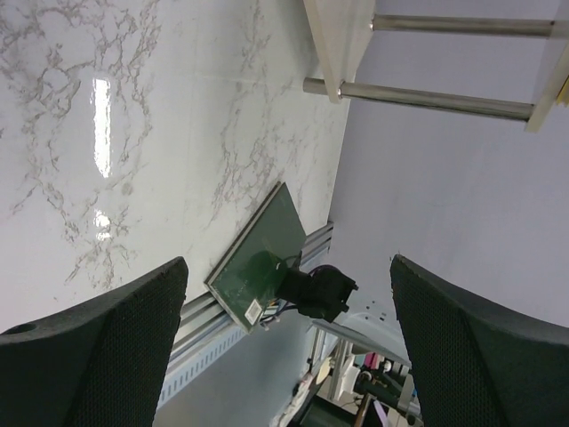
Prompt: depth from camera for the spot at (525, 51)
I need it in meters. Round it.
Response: 0.67 meters

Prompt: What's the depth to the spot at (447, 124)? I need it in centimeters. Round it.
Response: 76 centimeters

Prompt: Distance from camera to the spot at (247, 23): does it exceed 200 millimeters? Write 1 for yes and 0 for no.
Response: 1

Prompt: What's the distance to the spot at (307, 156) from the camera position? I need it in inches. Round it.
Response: 27 inches

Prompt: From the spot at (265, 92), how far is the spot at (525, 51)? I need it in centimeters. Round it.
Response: 55 centimeters

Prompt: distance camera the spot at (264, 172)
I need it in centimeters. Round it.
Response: 55 centimeters

